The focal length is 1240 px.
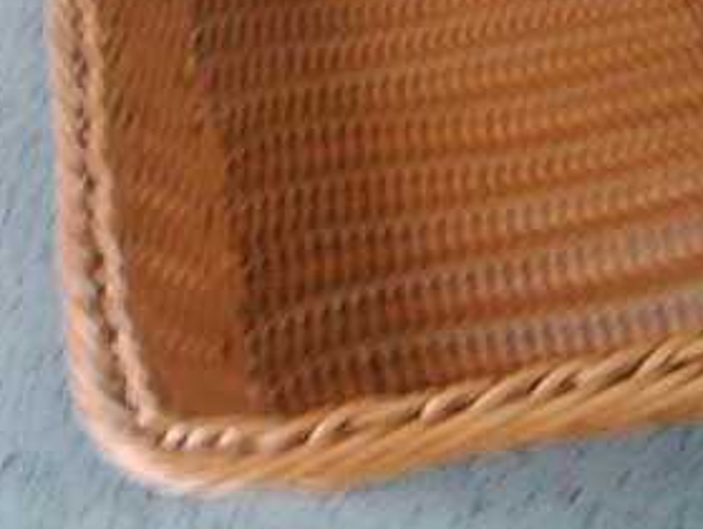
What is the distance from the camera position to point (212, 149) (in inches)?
14.50

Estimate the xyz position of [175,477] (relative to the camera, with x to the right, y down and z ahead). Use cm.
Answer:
(-3.5, 4.1, 24.8)

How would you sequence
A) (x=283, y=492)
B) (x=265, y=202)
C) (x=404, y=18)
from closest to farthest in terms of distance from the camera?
(x=283, y=492)
(x=265, y=202)
(x=404, y=18)

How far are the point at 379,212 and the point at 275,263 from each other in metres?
0.033

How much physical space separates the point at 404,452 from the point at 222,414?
0.188 ft

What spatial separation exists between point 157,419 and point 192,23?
19.0cm

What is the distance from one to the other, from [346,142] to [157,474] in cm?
14.9

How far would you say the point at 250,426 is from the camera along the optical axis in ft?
0.824

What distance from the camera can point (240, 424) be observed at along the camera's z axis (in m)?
0.253

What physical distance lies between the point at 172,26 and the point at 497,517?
0.185 metres

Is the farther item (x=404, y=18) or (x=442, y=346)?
(x=404, y=18)

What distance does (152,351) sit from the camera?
0.277 m

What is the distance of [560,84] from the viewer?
0.380 metres

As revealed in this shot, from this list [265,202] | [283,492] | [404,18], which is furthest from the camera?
[404,18]

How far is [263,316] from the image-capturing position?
0.335m

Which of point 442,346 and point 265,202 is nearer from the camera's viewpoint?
point 442,346

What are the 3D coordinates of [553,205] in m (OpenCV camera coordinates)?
(0.057, -0.017, 0.350)

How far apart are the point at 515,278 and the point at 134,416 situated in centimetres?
12.1

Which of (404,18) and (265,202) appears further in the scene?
(404,18)

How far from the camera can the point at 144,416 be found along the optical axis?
258 millimetres

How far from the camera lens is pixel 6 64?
0.419m

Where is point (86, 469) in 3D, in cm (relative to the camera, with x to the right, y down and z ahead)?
(-6.8, 5.2, 32.4)

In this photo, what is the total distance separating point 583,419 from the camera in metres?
0.251
